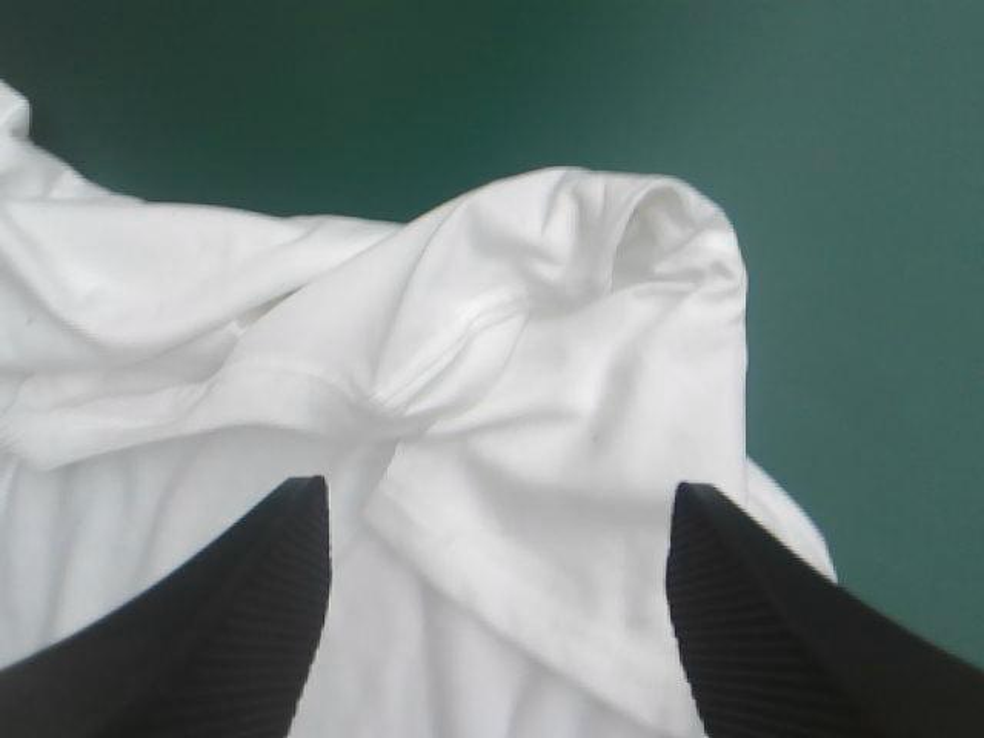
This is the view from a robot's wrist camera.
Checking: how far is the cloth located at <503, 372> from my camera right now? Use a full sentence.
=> Looking through the camera, the cloth located at <503, 372> is about 29.1 cm away.
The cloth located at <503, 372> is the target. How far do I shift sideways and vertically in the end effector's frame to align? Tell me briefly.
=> Move 0.3 cm to the right and 4.4 cm down.
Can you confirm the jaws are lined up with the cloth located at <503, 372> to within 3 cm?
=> No
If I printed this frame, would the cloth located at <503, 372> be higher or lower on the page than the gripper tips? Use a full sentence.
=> In the frame, the cloth located at <503, 372> appears higher than the gripper tips.
